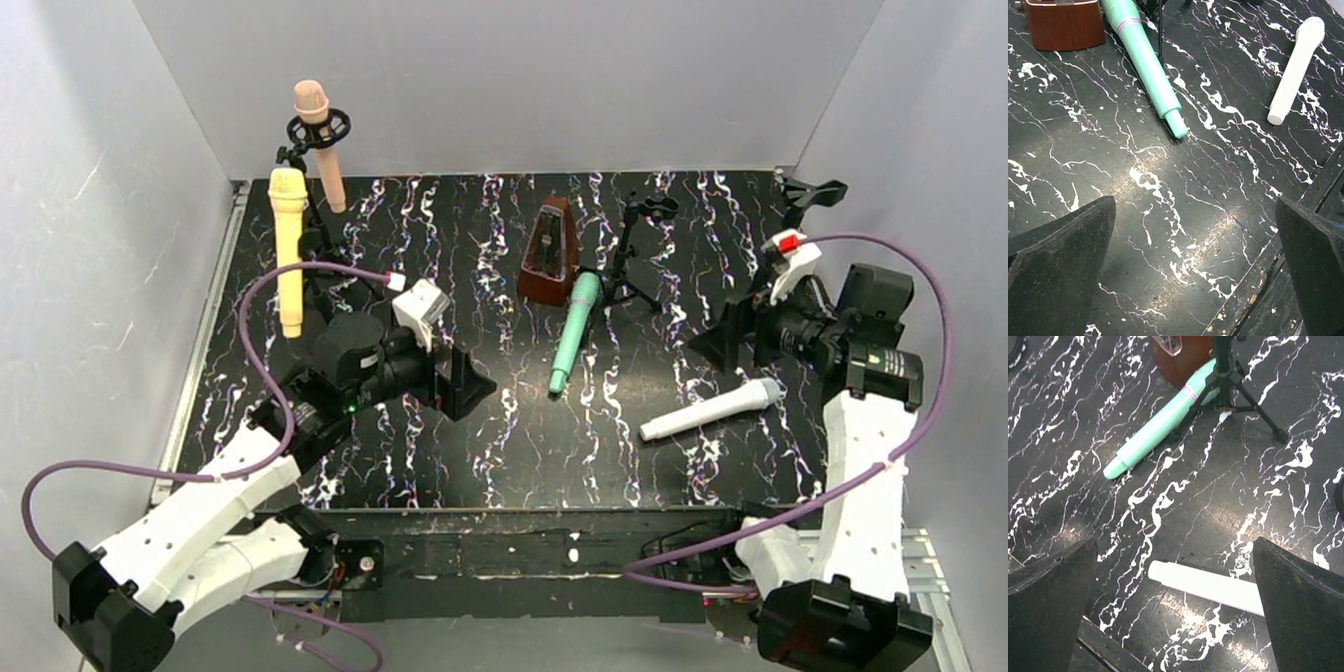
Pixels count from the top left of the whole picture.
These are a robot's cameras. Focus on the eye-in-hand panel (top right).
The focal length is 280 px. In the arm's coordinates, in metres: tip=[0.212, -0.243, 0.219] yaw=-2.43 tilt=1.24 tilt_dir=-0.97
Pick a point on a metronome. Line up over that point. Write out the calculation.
Metronome: at (1063, 21)
Where the gripper would land: (1142, 239)
Offset right in the picture ≈ -0.124 m
Offset up in the picture ≈ 0.247 m
Picture right, in the arm's axes = (cos(yaw), sin(yaw)) = (cos(-2.43), sin(-2.43)) = (-0.757, -0.653)
Picture up, in the arm's axes = (-sin(yaw), cos(yaw)) = (0.653, -0.757)
Move = offset right × picture right + offset up × picture up = -0.124 × (-0.757, -0.653) + 0.247 × (0.653, -0.757) = (0.255, -0.106) m
New position = tip + move = (0.212, -0.243) + (0.255, -0.106) = (0.467, -0.349) m
Distance to move = √(0.255² + (-0.106)²) = 0.276 m
Lined up already (within 0.02 m)? 0.276 ≥ 0.02, so no
